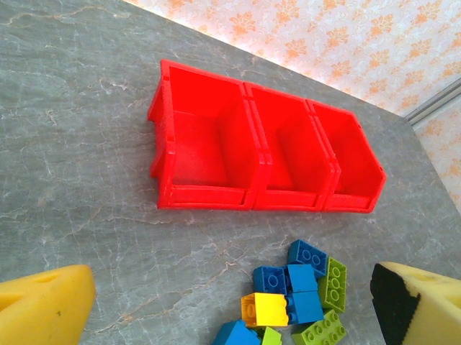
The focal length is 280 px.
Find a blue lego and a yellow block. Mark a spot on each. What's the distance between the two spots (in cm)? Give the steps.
Blue lego: pixel (301, 253), depth ≈ 37.3 cm
Yellow block: pixel (263, 309), depth ≈ 29.6 cm
Offset in the image plane ≈ 7.1 cm
Depth offset = 37.3 - 29.6 = 7.7 cm
Distance = √(offset in the image plane² + depth offset²) = √(7.1² + 7.7²) = 10.5 cm
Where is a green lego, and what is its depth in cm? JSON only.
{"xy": [324, 332], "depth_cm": 32.9}
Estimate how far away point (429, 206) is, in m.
0.64
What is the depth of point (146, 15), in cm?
51.6
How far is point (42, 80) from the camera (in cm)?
34.8
